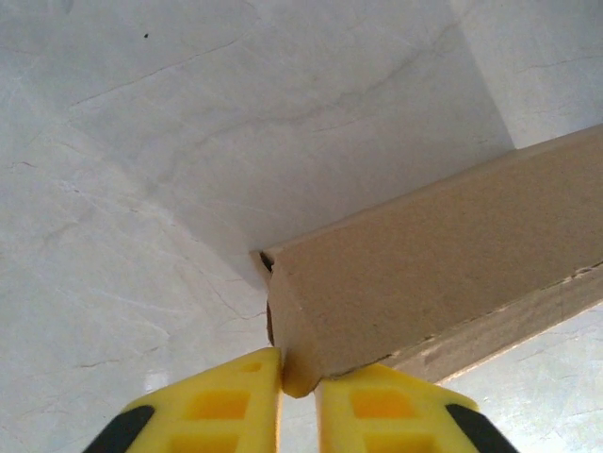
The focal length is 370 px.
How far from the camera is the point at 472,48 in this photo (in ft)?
0.81

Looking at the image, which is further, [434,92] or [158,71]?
[434,92]

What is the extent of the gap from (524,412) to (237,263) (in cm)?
27.3

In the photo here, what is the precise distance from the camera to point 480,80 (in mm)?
253

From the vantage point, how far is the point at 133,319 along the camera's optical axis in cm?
22.7

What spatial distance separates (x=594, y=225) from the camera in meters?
0.09

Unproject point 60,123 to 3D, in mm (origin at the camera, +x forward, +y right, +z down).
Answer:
(203, -131, -58)

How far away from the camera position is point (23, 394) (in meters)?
0.22

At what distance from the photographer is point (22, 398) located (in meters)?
0.22

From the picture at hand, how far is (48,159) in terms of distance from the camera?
0.671 feet

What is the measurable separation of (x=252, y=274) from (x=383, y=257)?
0.535ft

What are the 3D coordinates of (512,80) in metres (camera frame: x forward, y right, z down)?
(0.258, 0.152, -0.104)

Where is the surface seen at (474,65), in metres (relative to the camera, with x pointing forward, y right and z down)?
(0.250, 0.122, -0.111)

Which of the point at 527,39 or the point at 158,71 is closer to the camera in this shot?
the point at 158,71

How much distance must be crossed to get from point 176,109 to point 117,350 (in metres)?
0.15

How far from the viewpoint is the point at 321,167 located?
0.783 ft

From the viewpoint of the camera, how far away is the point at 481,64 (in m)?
0.25

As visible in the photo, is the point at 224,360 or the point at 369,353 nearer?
the point at 369,353

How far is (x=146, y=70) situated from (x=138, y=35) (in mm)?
19

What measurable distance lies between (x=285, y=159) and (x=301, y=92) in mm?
42

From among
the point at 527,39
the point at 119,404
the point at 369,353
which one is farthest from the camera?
the point at 527,39

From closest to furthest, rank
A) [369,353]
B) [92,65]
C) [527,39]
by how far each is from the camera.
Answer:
1. [369,353]
2. [92,65]
3. [527,39]

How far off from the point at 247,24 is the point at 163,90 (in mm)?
63
